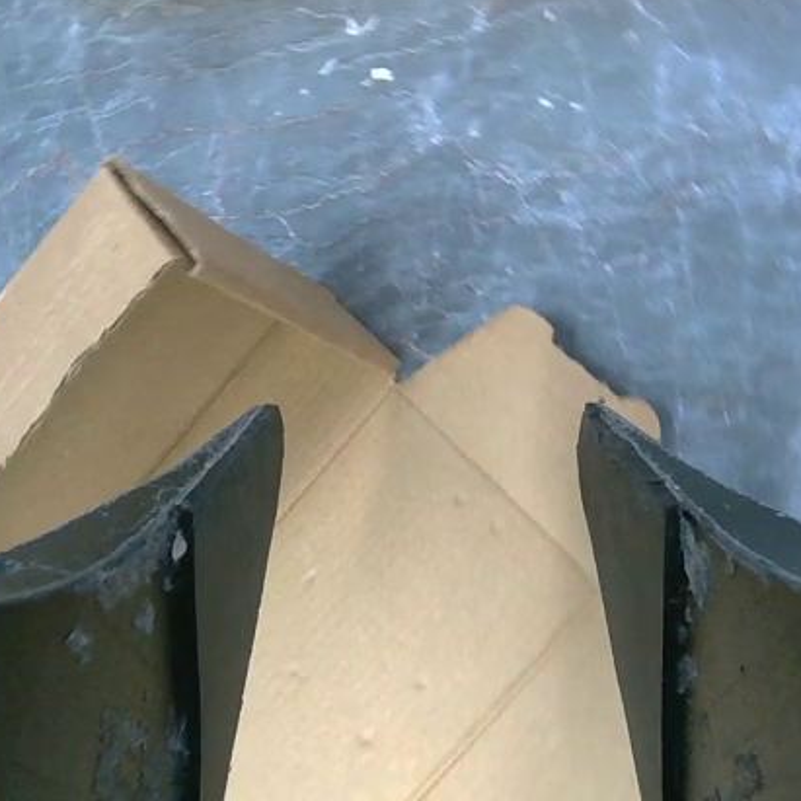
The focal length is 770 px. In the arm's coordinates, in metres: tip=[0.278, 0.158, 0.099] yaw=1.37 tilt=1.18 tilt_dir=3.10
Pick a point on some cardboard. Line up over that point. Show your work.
Cardboard: pixel (431, 655)
Where the gripper would land: (532, 466)
Offset right in the picture ≈ -0.033 m
Offset up in the picture ≈ -0.055 m
Picture right, in the arm's axes = (cos(yaw), sin(yaw)) = (cos(1.37), sin(1.37)) = (0.199, 0.980)
Picture up, in the arm's axes = (-sin(yaw), cos(yaw)) = (-0.980, 0.199)
Move = offset right × picture right + offset up × picture up = -0.033 × (0.199, 0.980) + (-0.055) × (-0.980, 0.199) = (0.047, -0.043) m
Goal = tip + move = (0.278, 0.158) + (0.047, -0.043) = (0.325, 0.115) m
Distance to move = √(0.047² + (-0.043)²) = 0.064 m
Lined up to begin with (within 0.02 m)? 0.064 ≥ 0.02, so no
